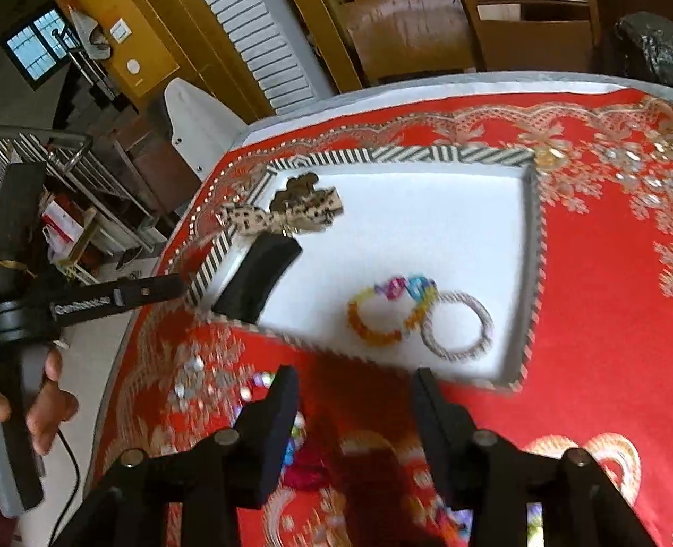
[INFO] farther from camera (the spot at pixel column 174, row 544 vs the spot at pixel column 496, row 101): The spot at pixel column 496, row 101.
[INFO] point-to-point distance the spot at pixel column 142, row 49–the spot at pixel column 365, row 509: 1370 mm.
[INFO] farther from camera (the spot at pixel column 142, row 49 vs the spot at pixel column 365, row 509): The spot at pixel column 142, row 49.
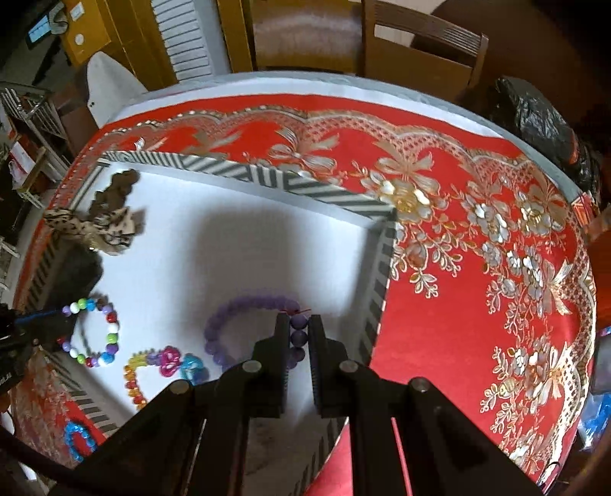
[INFO] farther from camera (the spot at pixel column 139, row 278 vs the spot at pixel column 471, row 351): The spot at pixel column 139, row 278.
[INFO] point-to-point distance the spot at pixel column 134, row 197–the spot at pixel column 139, row 278: 99 mm.
[INFO] farther from camera (the spot at pixel column 283, row 236 vs the spot at pixel column 134, row 197): The spot at pixel column 134, row 197.
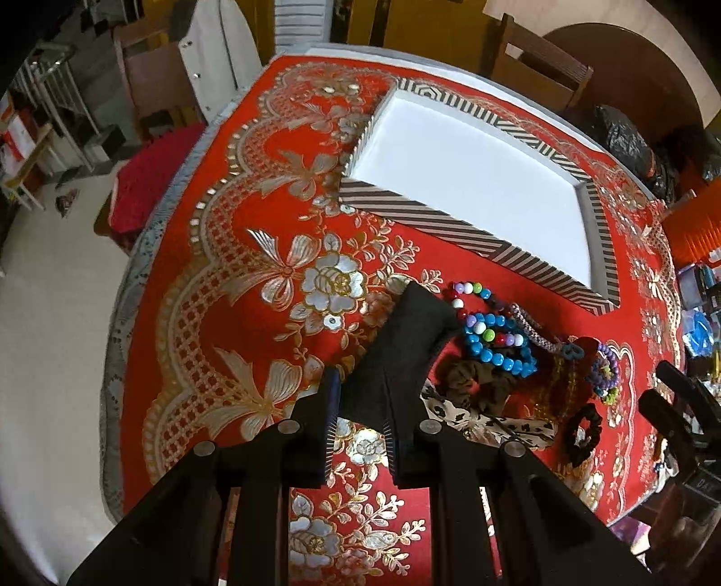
[INFO] farther from camera (the spot at pixel column 299, row 240 vs the spot at pixel column 379, row 146): The spot at pixel column 379, row 146.
[INFO] point-to-point distance the spot at pixel column 299, row 240–the spot at pixel column 541, row 167: 361 mm.
[INFO] farther from camera (the spot at pixel column 541, row 167 vs the spot at pixel column 193, row 409): The spot at pixel column 541, row 167.
